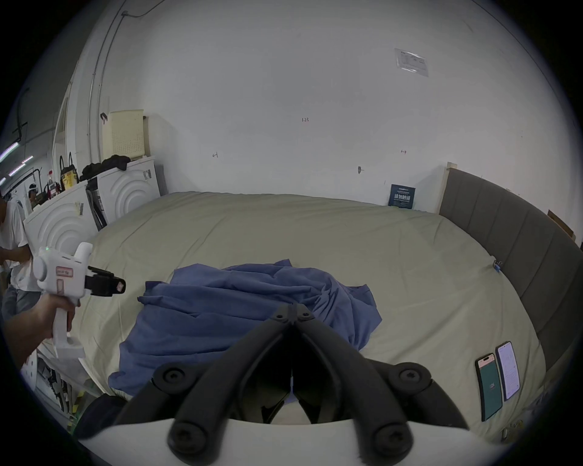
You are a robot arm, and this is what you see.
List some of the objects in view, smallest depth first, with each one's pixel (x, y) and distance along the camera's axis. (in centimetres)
- blue cloth: [192, 319]; 28.1 cm
- paper sign: [400, 196]; 96.1 cm

